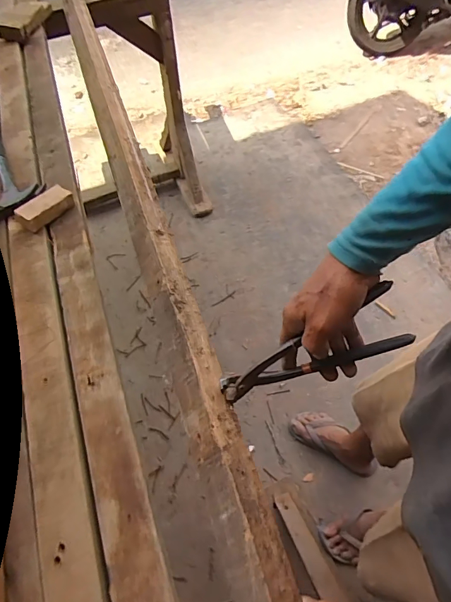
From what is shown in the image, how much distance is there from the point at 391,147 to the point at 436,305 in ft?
3.115

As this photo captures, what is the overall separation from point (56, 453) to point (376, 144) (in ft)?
6.541

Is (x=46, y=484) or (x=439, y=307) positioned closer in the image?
(x=46, y=484)

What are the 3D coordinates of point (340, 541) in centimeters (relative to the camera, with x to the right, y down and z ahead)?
(28.8, 60.0, 102.5)

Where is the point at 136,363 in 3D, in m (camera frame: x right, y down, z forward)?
(-0.303, 0.215, 1.402)

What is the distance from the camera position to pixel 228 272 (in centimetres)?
156.0

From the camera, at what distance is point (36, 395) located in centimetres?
52.5

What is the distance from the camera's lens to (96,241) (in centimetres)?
168.7

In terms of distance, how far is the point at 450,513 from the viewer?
380 mm

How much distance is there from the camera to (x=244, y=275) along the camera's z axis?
1.547m

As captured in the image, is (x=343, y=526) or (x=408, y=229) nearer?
(x=408, y=229)

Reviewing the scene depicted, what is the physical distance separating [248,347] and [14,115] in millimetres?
912

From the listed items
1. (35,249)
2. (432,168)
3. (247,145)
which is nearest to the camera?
(432,168)

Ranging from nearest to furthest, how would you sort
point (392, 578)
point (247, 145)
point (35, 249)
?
point (392, 578) < point (35, 249) < point (247, 145)

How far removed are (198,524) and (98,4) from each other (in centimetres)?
154.5

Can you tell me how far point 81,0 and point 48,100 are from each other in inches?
16.30

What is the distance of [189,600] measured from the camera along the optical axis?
3.335 feet

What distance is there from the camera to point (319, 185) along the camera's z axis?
5.913 feet

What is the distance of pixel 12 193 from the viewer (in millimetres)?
695

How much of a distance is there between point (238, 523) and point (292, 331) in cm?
20.0

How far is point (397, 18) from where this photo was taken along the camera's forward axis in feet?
7.628

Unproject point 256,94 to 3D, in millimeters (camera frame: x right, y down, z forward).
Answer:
(174, -1146, 2284)

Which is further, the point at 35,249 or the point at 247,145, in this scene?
the point at 247,145
